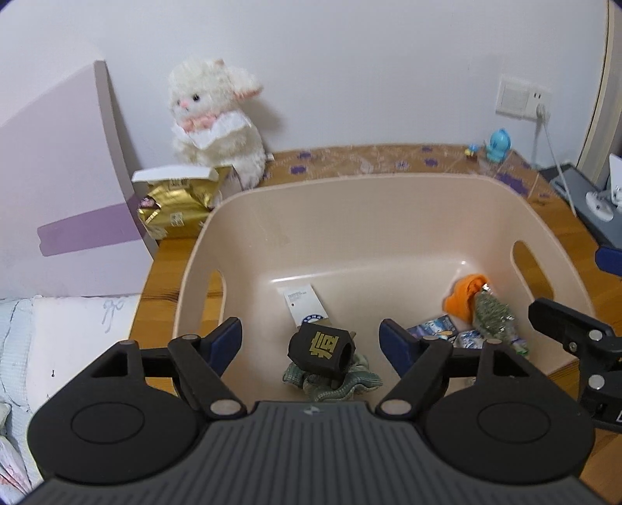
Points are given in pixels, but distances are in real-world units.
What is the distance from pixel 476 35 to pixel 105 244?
895 mm

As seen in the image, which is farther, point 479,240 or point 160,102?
point 160,102

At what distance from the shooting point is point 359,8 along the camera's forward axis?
13.93 inches

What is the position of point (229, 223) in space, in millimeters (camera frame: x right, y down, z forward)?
(-75, -27, 258)

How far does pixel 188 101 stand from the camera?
362mm

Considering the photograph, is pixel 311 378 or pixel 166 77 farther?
pixel 166 77

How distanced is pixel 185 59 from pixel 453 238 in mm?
515

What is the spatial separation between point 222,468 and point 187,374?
0.038 metres

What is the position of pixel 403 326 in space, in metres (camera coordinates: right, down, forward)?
(0.093, 0.074, 0.279)

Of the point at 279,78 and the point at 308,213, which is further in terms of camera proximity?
the point at 279,78

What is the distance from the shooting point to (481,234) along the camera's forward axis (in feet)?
0.941

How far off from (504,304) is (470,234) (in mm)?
93

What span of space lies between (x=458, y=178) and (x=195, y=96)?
1.223 ft

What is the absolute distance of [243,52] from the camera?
1.322 ft

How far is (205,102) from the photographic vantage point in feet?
1.204

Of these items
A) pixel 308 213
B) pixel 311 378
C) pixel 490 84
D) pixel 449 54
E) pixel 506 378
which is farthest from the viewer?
pixel 490 84

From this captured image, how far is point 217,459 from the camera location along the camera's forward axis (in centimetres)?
4.2

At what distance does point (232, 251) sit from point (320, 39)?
395 mm

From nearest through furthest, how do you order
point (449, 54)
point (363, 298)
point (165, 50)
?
point (363, 298), point (165, 50), point (449, 54)

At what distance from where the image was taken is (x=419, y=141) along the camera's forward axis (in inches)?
21.66

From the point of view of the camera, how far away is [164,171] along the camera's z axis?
1.137 feet

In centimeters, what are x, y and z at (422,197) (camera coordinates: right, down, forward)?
(11.0, -5.5, 27.1)

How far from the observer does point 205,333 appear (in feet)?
0.958
